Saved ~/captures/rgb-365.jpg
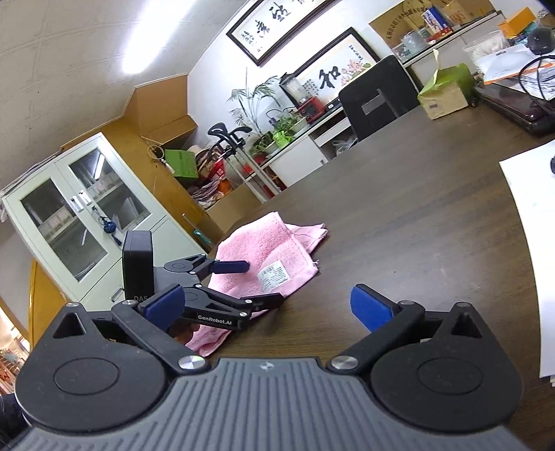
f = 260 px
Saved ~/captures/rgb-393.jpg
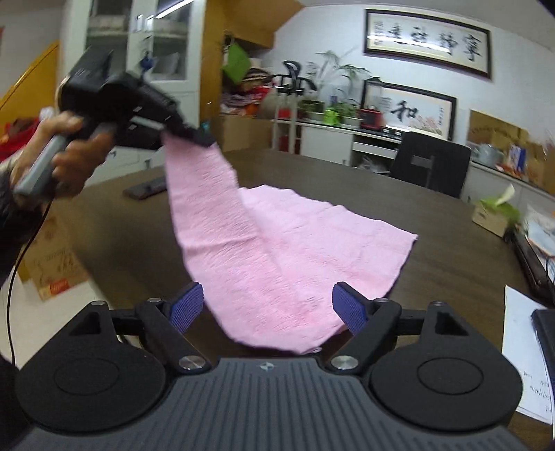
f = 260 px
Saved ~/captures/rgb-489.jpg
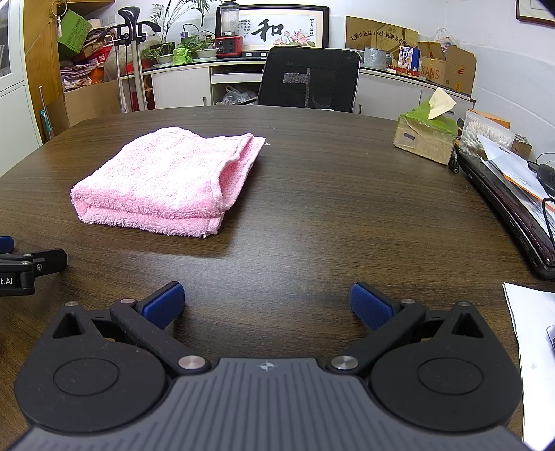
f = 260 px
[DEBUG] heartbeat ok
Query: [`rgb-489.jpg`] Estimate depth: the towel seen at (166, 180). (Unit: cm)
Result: 20.1 centimeters
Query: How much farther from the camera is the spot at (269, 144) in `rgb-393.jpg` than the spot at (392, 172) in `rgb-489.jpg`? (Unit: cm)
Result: 181.5 centimeters
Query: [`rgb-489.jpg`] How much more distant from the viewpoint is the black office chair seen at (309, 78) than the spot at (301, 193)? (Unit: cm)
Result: 69.8 centimeters
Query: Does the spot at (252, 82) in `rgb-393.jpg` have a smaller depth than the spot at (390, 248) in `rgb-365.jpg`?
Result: no
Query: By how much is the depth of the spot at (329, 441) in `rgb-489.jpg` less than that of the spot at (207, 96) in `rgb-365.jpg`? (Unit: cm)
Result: 231.6 centimeters
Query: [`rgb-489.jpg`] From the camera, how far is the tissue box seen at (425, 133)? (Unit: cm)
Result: 31.4 centimeters
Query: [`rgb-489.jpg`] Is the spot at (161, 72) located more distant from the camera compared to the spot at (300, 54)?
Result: yes
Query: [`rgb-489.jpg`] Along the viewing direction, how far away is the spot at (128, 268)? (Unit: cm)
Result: 16.5 centimeters
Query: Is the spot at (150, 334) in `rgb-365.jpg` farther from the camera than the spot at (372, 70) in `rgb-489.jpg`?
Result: no
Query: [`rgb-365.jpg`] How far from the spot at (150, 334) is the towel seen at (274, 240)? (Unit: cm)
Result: 28.8 centimeters
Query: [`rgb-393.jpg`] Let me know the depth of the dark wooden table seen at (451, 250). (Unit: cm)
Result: 36.7 centimeters
